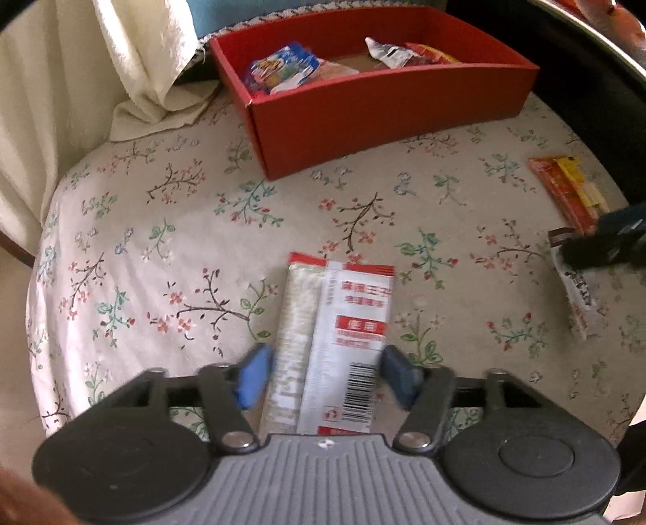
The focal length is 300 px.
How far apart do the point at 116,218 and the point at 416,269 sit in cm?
23.3

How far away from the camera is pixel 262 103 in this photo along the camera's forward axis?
0.147m

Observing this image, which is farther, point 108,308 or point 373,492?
point 108,308

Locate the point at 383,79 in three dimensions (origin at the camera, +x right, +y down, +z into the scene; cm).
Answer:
(3.8, -13.1, 16.1)

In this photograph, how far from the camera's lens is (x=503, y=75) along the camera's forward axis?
18.2cm

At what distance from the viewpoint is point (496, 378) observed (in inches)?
3.26

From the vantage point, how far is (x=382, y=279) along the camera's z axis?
0.168 m

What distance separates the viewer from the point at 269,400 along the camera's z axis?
0.456 feet

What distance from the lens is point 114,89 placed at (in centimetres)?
21.6

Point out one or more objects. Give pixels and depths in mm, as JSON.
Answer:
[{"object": "red box", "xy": [388, 101], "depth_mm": 180}, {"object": "blue-and-red packet", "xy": [283, 67], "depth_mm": 194}, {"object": "floral-covered worktop", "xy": [162, 250], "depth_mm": 187}, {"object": "silver wrapper", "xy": [384, 53], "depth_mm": 236}, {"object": "white-and-red packet", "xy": [335, 343], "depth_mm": 148}, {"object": "cream cloth", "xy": [133, 61], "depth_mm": 175}]

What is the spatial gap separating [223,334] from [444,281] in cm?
13.7

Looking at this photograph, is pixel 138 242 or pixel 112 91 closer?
pixel 138 242

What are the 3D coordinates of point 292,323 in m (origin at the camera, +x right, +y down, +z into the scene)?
(-0.017, 0.022, 0.152)

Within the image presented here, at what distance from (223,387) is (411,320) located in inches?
4.60

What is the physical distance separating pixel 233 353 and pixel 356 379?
0.070m

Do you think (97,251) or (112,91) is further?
(112,91)

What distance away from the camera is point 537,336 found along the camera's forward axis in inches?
6.42

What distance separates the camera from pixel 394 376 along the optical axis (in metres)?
0.120
